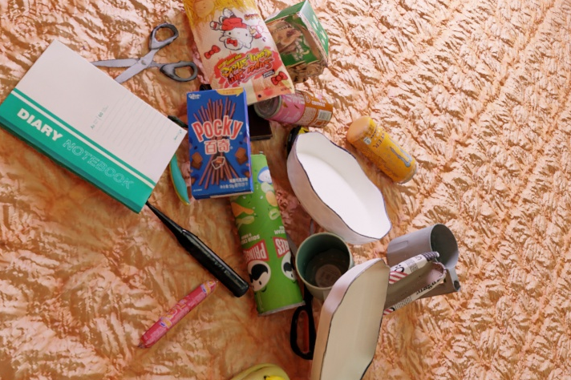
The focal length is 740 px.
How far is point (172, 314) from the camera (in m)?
0.961
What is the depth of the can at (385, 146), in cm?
135.9
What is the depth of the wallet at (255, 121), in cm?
115.2
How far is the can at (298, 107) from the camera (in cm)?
120.8
